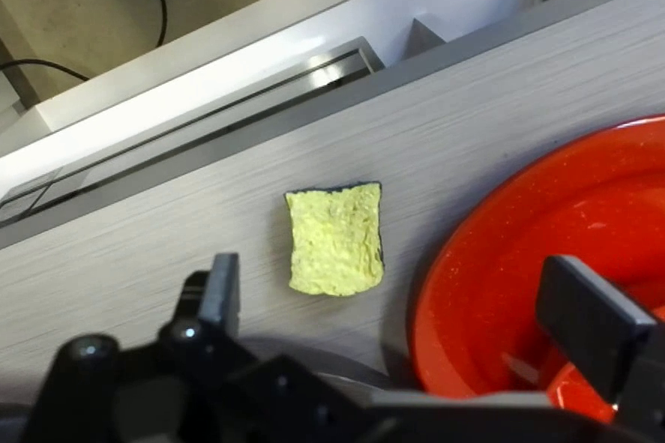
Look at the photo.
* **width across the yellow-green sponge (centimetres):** 4.8
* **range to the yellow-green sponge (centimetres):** 31.0
